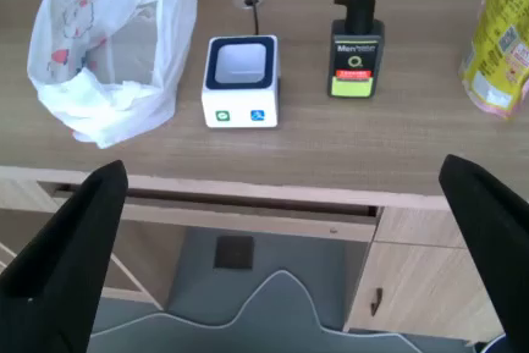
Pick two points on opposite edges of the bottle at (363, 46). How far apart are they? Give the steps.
Actual span ~ 6.0 cm
Edges: (331, 44), (382, 48)
Span in the image = sqrt((382 - 331)**2 + (48 - 44)**2) = 51 px
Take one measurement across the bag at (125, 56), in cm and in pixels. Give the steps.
Actual span ~ 21.6 cm
Edges: (31, 35), (182, 70)
Span in the image = sqrt((182 - 31)**2 + (70 - 35)**2) = 155 px
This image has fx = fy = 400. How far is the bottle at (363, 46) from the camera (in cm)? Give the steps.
Distance = focal length * actual span / span in the image = 400 * 6.0 / 51 = 47.1 cm
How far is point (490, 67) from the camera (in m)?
0.483
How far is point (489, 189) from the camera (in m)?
0.099
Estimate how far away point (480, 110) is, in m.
0.521
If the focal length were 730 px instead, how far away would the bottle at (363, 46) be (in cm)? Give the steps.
Distance = focal length * actual span / span in the image = 730 * 6.0 / 51 = 85.9 cm
